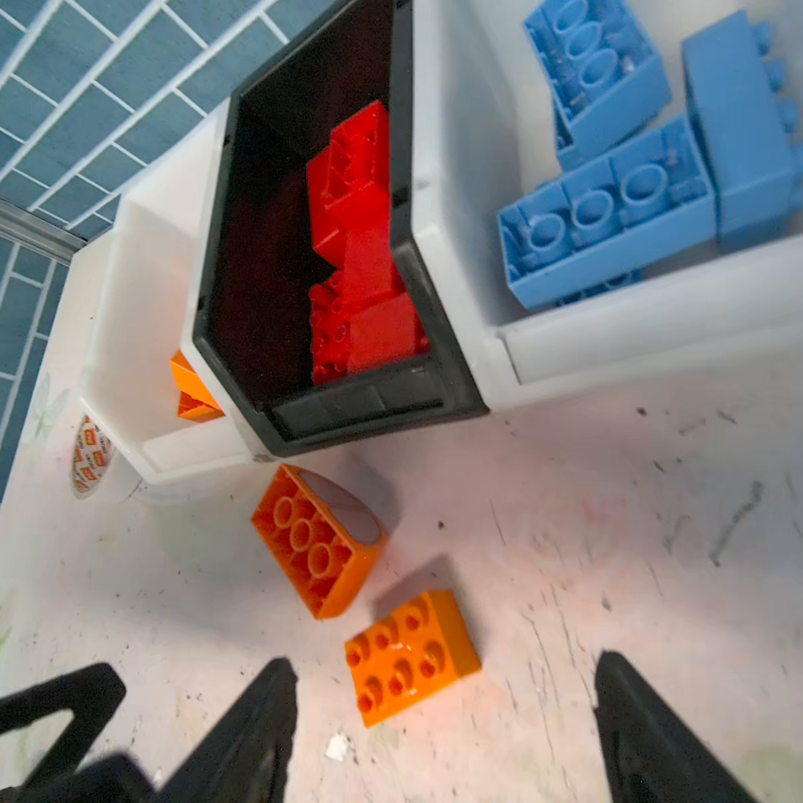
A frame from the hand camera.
Question: Using only one horizontal arrow key, which one, left or right, walks a crosshair from the orange brick at [411, 654] onto the blue lego at [598, 57]?
1. right
2. left
Answer: 1

Question: Plotting raw top-origin pixel (x, y) centers on a standard y-up chart, which point sits nearer the chart's top, the orange brick at [411, 654] or the blue lego at [598, 57]?
1. the blue lego
2. the orange brick
Answer: 2

Question: Should the gripper head left in the camera's view if it wants to get sideways closer to the blue lego at [598, 57]?
1. yes
2. no
Answer: 2

Question: If the image is read out row by row starting from the top, is the blue lego at [598, 57] reached after the orange brick at [411, 654]?
1. no
2. yes
Answer: 1

